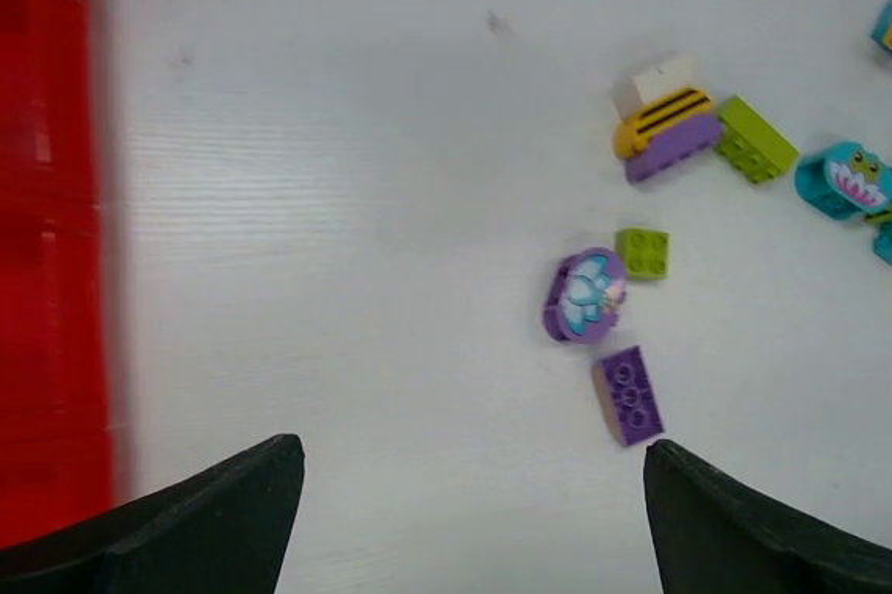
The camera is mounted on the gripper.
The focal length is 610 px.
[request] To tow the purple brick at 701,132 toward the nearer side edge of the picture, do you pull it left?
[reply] no
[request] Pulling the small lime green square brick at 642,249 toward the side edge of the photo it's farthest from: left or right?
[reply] left
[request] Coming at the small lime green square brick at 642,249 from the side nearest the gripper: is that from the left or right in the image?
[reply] left
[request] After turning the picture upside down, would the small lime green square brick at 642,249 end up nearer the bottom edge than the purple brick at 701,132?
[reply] no
